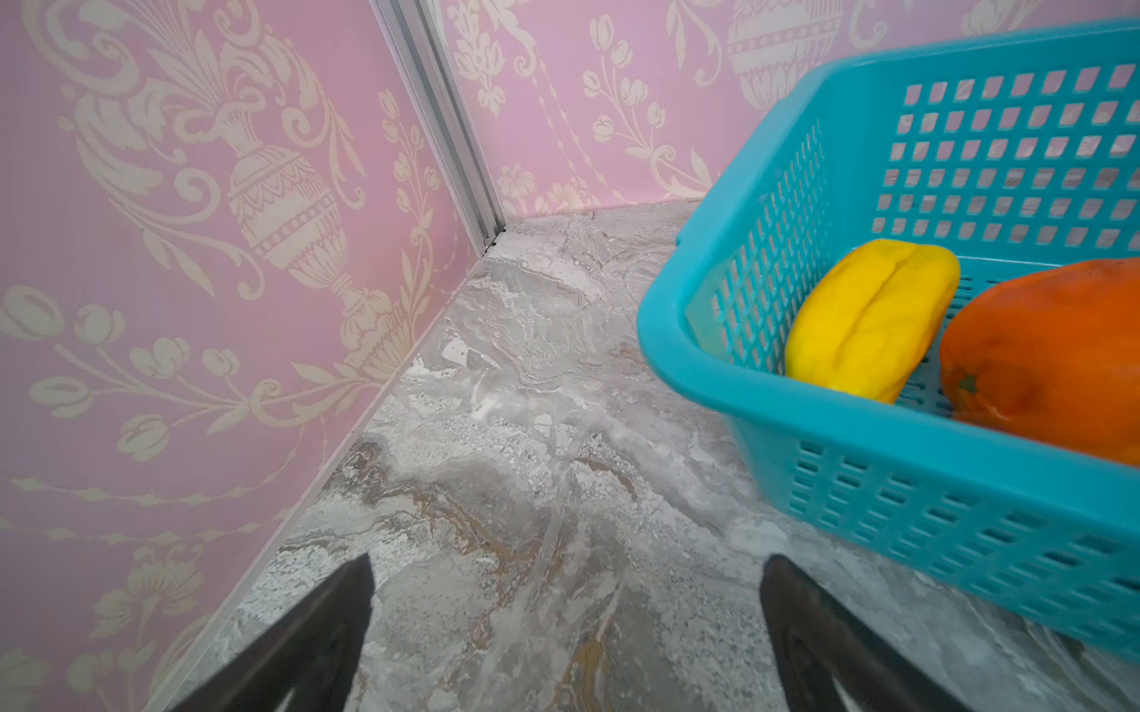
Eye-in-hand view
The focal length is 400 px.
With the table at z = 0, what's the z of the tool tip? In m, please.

0.086 m

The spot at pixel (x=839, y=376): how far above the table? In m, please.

0.041 m

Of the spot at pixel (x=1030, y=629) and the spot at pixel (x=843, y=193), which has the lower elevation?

The spot at pixel (x=1030, y=629)

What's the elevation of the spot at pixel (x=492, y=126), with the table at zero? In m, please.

0.084 m

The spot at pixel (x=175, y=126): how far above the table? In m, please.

0.177 m

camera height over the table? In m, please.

0.183 m

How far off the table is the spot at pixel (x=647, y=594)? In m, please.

0.000 m

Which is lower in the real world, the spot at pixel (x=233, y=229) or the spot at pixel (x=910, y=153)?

The spot at pixel (x=910, y=153)

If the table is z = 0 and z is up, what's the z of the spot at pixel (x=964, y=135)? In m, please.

0.070 m

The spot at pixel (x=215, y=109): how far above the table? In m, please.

0.178 m

